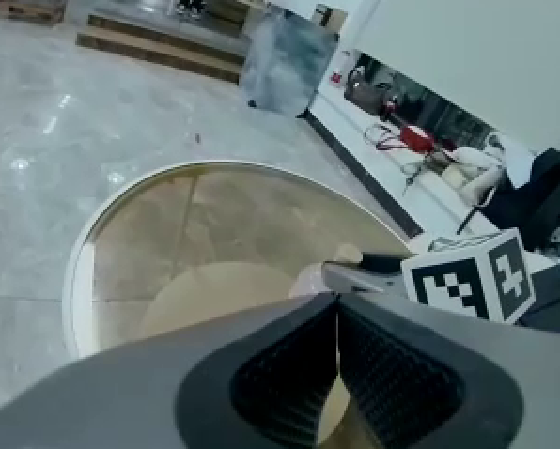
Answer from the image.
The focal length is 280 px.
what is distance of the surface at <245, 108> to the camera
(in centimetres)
202.5 centimetres.
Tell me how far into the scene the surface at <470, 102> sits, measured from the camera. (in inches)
50.7 inches.
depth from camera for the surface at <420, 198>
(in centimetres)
140.4 centimetres.
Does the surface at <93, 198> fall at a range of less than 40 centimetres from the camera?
Nope.
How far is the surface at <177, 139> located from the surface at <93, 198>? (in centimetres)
57.3 centimetres.
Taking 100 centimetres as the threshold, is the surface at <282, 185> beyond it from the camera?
Nope.
